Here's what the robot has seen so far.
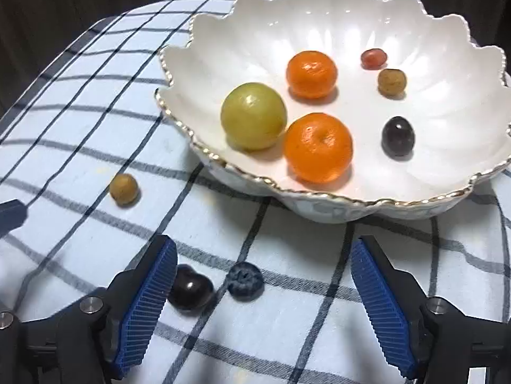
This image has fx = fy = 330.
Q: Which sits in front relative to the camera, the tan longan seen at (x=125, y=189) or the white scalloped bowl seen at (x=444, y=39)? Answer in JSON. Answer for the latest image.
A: {"value": "tan longan"}
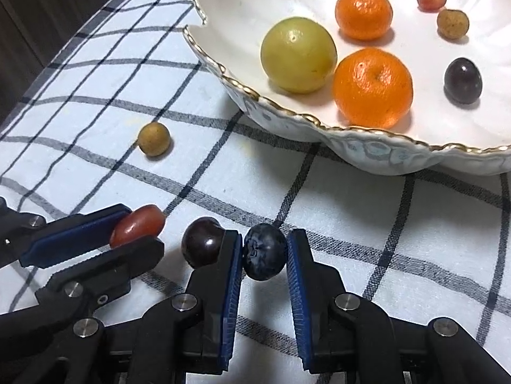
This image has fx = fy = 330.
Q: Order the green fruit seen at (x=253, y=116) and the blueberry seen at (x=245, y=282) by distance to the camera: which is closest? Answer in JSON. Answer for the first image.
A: {"value": "blueberry"}
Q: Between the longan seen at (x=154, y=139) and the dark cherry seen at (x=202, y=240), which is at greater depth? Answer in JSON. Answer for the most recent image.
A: {"value": "longan"}
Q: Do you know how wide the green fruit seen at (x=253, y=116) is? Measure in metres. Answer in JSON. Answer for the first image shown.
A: {"value_m": 0.046}
